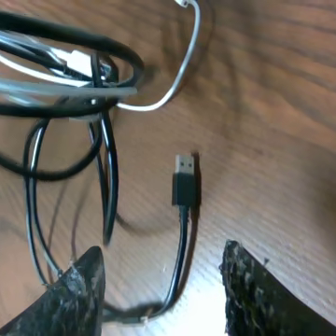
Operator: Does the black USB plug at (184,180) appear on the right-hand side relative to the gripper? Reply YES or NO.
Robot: YES
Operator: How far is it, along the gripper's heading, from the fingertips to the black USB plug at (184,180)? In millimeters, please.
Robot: 98
